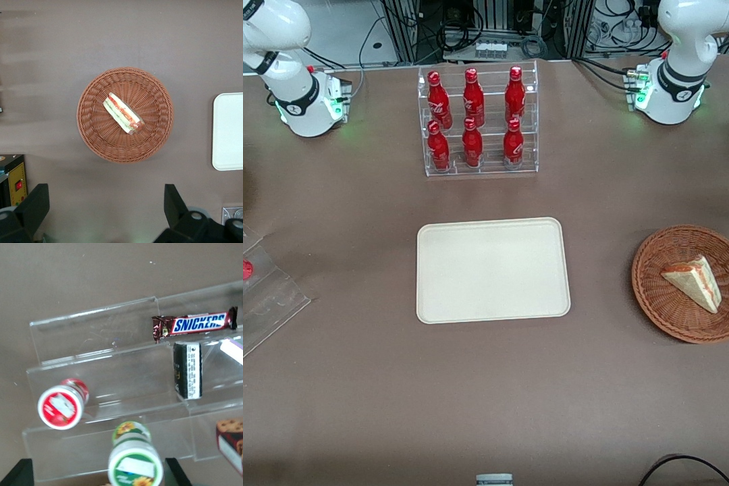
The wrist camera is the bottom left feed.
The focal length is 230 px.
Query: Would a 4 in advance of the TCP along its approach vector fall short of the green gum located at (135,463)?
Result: Nope
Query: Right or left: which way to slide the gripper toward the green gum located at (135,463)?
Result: Right
